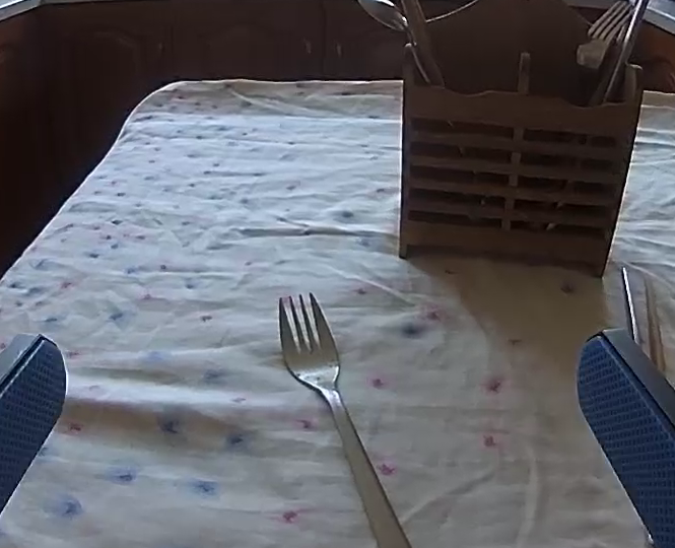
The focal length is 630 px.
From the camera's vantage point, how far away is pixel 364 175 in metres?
0.520

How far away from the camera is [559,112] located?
34.4 centimetres

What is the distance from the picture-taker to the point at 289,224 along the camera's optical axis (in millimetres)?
449

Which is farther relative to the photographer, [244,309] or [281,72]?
[281,72]

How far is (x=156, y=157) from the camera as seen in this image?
0.553 meters

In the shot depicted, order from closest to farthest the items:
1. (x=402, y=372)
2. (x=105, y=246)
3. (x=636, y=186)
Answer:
1. (x=402, y=372)
2. (x=105, y=246)
3. (x=636, y=186)

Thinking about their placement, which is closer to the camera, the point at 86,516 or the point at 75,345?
the point at 86,516

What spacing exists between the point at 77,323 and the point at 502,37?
324 millimetres

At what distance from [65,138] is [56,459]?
1440 millimetres

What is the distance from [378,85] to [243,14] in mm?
784

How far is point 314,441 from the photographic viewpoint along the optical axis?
279 mm

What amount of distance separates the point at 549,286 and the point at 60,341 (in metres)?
0.294

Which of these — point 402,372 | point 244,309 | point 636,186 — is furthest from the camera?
point 636,186

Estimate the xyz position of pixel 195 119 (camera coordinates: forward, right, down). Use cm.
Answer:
(63.5, -15.0, -16.1)

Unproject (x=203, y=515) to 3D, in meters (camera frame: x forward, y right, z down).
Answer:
(0.243, -0.053, 0.102)

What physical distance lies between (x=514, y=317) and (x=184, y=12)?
1231 millimetres

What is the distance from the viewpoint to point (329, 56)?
1.369 m

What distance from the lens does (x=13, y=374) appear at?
90mm

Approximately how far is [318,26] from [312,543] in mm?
1281

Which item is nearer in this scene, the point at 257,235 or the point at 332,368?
the point at 332,368

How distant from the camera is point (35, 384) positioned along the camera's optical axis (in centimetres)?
9.6

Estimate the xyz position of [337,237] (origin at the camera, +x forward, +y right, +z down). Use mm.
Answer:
(436, 0, -25)

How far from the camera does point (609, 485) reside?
0.825ft
